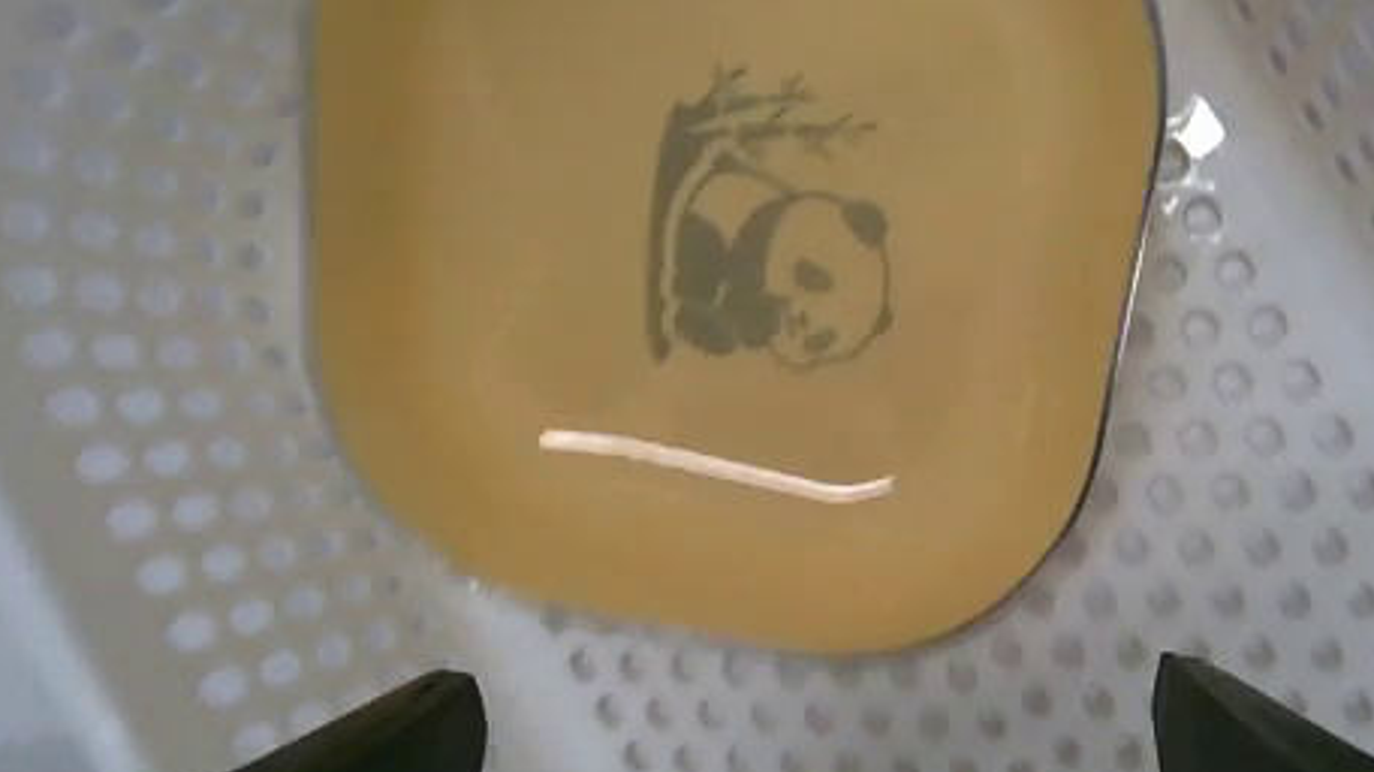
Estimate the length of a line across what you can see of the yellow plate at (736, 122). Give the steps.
Physical size ≈ 16.3 cm
Opposite edges: (311, 227), (1140, 227)
Size in pixels = 1140 − 311 = 829 px
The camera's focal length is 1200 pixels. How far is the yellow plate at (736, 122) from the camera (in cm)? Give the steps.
Distance from the camera = focal length × physical size / size in pixels = 1200 × 16.3 / 829 = 23.6 cm
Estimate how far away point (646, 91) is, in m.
0.231
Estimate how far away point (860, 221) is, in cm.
22.6
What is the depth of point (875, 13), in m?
0.219
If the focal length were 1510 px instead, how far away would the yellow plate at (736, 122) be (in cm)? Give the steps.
Distance from the camera = focal length × physical size / size in pixels = 1510 × 16.3 / 829 = 29.7 cm
